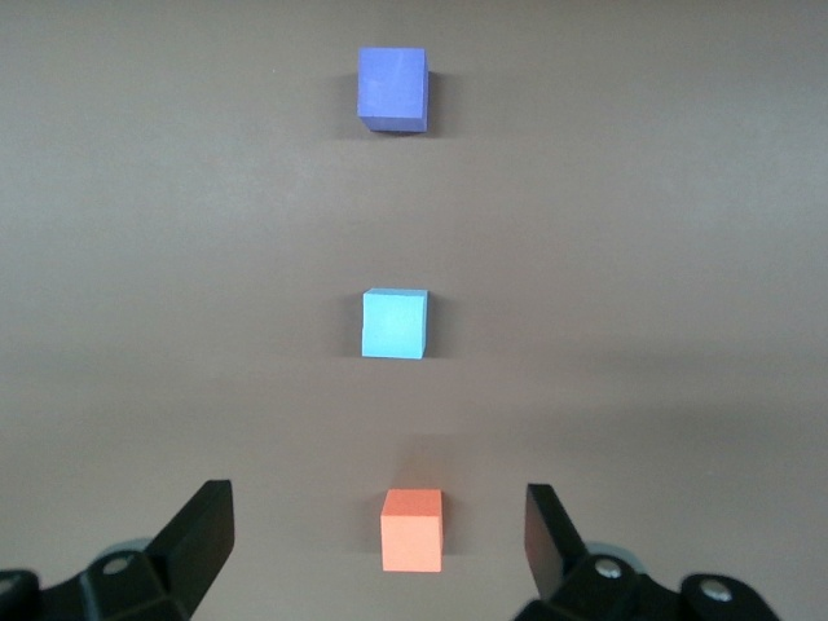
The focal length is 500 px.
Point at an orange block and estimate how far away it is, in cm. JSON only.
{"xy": [410, 531], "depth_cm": 52.0}
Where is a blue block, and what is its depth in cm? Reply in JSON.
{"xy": [395, 322], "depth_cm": 47.6}
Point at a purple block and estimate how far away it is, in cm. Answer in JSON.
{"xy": [391, 89], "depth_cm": 45.2}
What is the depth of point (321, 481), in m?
0.58
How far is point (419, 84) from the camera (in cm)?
45.0
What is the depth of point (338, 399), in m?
0.56
